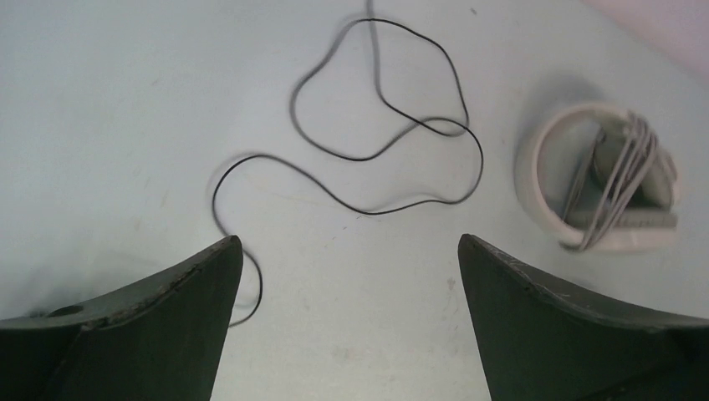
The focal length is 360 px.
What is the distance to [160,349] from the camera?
8.6 centimetres

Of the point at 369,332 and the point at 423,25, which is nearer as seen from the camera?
the point at 369,332

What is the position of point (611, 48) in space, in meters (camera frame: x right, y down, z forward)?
(0.373, -0.224, 0.521)

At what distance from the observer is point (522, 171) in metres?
0.431

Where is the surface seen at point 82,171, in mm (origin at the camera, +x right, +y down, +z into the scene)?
(-231, -25, 300)

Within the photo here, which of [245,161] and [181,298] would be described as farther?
[245,161]

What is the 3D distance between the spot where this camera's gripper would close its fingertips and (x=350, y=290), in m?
0.238

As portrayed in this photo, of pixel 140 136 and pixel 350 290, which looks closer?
pixel 140 136

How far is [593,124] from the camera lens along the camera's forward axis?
1.650 feet

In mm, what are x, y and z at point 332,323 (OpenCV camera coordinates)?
(-25, 125, 367)

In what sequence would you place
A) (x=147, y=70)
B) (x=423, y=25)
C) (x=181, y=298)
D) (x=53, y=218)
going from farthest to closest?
(x=423, y=25)
(x=147, y=70)
(x=53, y=218)
(x=181, y=298)

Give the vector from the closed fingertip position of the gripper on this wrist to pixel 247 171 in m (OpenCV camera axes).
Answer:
(-0.102, -0.046, 0.196)

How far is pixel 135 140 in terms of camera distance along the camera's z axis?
31.4 centimetres

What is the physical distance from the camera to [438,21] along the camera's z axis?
0.424 metres

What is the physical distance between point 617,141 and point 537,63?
0.141 m

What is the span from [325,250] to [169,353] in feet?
0.915

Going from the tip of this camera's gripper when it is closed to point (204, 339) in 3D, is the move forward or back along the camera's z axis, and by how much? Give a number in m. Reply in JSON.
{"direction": "back", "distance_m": 0.039}

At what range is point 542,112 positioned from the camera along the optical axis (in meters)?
0.473

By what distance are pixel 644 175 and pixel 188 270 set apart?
0.481 meters

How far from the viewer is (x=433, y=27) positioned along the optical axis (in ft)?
1.383

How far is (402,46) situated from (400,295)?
0.279 metres

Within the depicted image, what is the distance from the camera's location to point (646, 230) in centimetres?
39.3

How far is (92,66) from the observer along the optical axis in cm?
30.5

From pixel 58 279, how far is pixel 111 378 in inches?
11.77

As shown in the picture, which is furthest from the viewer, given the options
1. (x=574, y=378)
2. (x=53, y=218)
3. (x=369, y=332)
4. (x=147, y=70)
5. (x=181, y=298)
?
(x=369, y=332)

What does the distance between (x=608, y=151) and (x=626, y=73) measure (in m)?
0.179

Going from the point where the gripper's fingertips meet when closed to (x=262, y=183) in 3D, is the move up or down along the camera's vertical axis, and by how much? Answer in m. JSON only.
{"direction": "up", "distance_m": 0.035}
